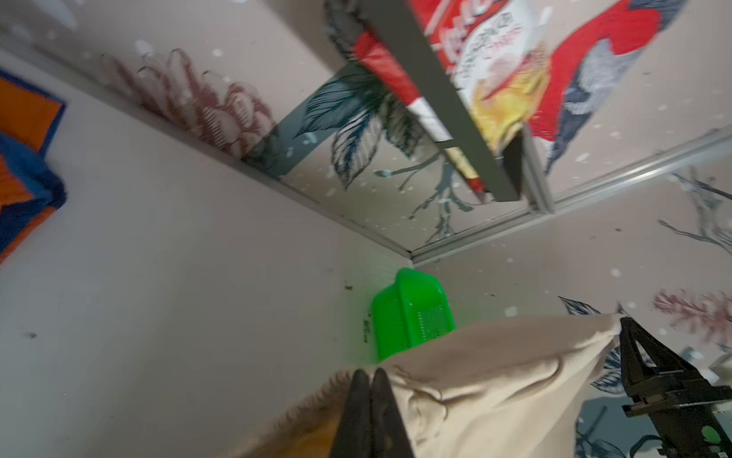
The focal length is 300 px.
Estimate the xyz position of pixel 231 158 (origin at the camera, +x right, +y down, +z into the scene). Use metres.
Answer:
(-0.236, -0.117, 0.519)

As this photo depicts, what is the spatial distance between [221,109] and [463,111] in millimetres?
367

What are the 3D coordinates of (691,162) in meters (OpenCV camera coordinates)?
(0.741, -0.142, 0.664)

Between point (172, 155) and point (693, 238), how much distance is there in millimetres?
1000

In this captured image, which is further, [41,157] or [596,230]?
[596,230]

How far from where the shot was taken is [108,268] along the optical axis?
1.056 ft

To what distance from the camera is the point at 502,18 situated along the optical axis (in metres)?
0.28

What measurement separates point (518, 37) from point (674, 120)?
1.843ft

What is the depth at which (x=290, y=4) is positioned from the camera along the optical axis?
0.35 meters

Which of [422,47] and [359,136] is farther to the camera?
[359,136]

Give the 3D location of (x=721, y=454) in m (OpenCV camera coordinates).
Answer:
(0.363, 0.215, 0.315)

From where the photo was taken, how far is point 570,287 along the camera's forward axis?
74.2 centimetres

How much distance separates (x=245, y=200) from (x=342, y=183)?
22.7cm

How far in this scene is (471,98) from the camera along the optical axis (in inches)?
12.42

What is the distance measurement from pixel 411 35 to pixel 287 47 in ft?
0.79

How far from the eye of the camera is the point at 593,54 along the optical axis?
0.46 meters

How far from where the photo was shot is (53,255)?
29.0 centimetres

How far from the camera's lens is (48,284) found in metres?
0.28

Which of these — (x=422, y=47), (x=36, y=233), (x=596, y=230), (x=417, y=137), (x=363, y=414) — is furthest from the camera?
(x=596, y=230)

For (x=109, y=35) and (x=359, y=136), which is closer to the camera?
(x=109, y=35)

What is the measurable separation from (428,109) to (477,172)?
0.465 feet

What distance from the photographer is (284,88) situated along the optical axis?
0.44 m

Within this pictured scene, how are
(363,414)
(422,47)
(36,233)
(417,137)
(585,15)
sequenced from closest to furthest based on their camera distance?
(363,414)
(422,47)
(36,233)
(585,15)
(417,137)
